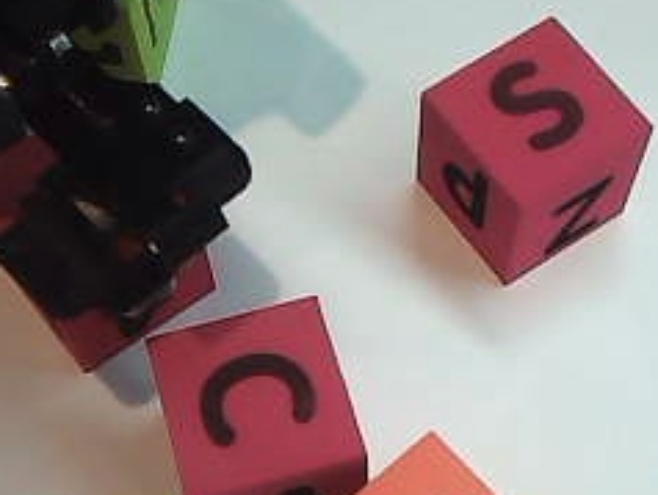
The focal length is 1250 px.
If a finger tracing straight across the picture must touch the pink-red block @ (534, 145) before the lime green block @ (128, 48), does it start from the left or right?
Right.
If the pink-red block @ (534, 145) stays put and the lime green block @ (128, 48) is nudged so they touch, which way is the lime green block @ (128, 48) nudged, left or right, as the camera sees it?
Right.
